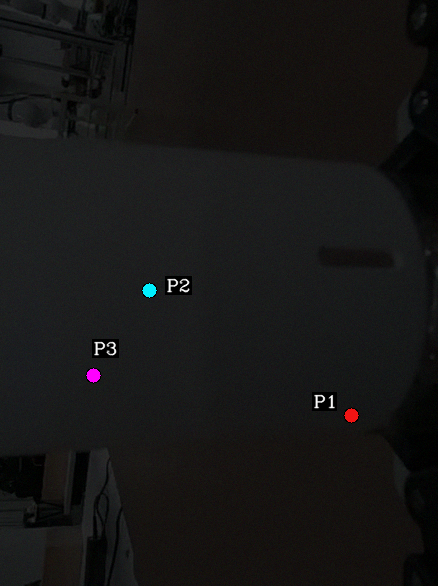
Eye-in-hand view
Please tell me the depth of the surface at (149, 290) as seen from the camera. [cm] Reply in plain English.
Looks like 7.8 cm.
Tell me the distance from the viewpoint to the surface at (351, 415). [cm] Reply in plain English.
The camera is 9.6 cm from the surface at (351, 415).
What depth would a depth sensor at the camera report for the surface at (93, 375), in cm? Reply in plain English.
It's 7.7 cm away.
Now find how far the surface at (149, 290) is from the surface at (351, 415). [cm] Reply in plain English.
About 4.8 cm.
